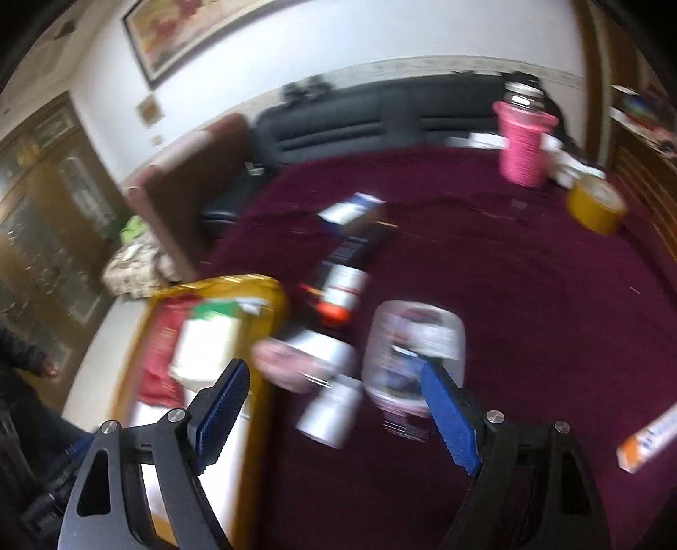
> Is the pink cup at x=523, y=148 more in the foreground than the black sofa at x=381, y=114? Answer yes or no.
yes
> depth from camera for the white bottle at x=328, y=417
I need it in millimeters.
about 222 mm
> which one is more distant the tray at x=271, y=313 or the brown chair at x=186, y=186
the brown chair
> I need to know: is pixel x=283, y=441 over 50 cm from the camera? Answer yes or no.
no
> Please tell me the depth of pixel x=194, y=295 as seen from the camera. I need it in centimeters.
about 33.7 cm
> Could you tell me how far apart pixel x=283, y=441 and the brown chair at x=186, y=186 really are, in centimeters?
about 138.1 cm
